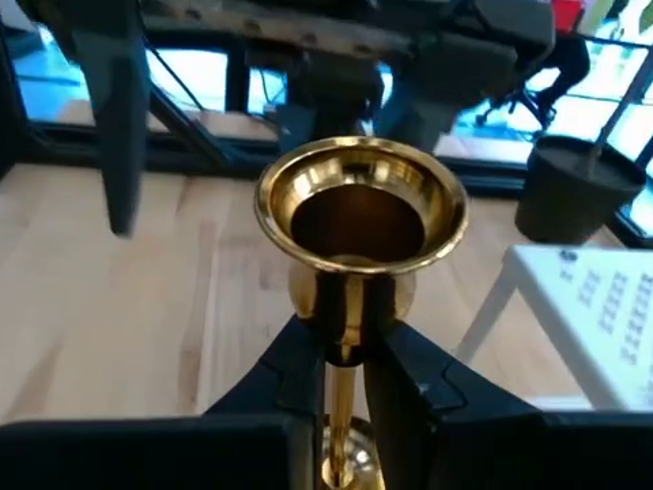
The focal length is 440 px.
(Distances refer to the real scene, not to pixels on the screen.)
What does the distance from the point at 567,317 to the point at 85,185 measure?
0.467m

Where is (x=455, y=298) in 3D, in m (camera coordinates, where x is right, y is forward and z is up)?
(0.123, 0.431, -0.052)

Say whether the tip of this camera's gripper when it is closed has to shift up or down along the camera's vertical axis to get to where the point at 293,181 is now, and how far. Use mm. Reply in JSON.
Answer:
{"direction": "up", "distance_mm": 32}

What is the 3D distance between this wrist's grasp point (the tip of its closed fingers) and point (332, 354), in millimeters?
19

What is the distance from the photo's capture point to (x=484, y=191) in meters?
0.589

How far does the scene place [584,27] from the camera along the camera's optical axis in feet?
6.531

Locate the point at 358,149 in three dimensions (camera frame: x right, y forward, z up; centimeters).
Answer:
(0.7, 9.8, 2.1)

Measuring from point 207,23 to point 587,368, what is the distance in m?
0.198

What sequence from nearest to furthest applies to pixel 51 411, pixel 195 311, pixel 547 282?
pixel 547 282 → pixel 51 411 → pixel 195 311

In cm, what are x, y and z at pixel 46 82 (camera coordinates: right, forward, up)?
(-163.4, 248.4, 95.1)

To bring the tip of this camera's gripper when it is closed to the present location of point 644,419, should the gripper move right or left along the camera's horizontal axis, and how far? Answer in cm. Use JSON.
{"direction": "right", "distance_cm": 2.0}

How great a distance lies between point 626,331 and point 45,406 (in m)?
0.335

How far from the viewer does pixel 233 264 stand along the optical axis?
16.31 inches

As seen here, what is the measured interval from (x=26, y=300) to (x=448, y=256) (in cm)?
39.8

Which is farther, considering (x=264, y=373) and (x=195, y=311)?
(x=195, y=311)

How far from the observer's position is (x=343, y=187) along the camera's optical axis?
100 mm

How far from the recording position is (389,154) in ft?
0.319

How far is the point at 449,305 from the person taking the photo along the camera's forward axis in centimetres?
42.3

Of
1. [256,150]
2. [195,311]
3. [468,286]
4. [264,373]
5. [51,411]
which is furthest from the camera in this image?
[256,150]

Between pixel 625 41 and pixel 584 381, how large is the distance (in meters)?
2.606

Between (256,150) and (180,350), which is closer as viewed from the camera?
(180,350)

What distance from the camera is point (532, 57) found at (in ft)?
0.498

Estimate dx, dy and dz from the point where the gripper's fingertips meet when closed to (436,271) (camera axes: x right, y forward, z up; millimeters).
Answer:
(106, 347, -8)

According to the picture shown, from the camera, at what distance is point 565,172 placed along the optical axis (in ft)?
1.541

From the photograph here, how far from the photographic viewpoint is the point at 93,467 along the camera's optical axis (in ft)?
0.113

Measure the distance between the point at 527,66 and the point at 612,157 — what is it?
44.3 centimetres

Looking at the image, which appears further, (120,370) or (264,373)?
(120,370)
